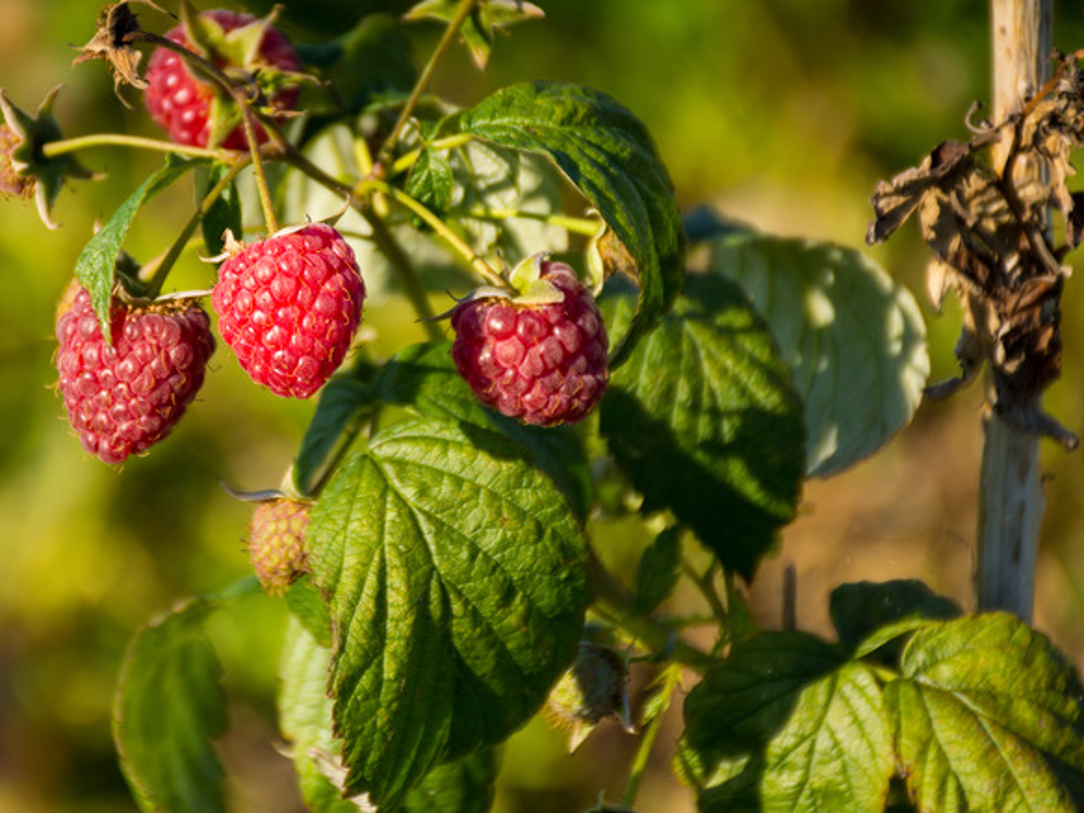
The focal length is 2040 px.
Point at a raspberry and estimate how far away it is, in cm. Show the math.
Pixel: (290, 307)
Opposite edges: (275, 394), (305, 227)
Span in the image = √((305 − 275)² + (394 − 227)²) = 170 px
True span ≈ 1.9 cm
Depth = focal length × true span / span in the image = 2040 × 1.9 / 170 = 22.8 cm
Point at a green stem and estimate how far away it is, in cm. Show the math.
Pixel: (136, 145)
Opposite edges: (43, 145), (238, 153)
Span in the image = √((238 − 43)² + (153 − 145)²) = 195 px
True span ≈ 2.5 cm
Depth = focal length × true span / span in the image = 2040 × 2.5 / 195 = 26.2 cm
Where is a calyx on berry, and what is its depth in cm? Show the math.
Pixel: (34, 153)
Opposite edges: (4, 91), (56, 227)
Span in the image = √((56 − 4)² + (227 − 91)²) = 146 px
True span ≈ 1.8 cm
Depth = focal length × true span / span in the image = 2040 × 1.8 / 146 = 25.2 cm
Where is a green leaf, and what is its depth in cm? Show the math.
Pixel: (440, 598)
Opposite edges: (396, 799), (466, 427)
Span in the image = √((466 − 396)² + (799 − 427)²) = 379 px
True span ≈ 4.2 cm
Depth = focal length × true span / span in the image = 2040 × 4.2 / 379 = 22.6 cm
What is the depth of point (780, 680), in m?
0.243
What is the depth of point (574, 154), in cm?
22.4
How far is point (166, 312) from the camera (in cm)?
24.2
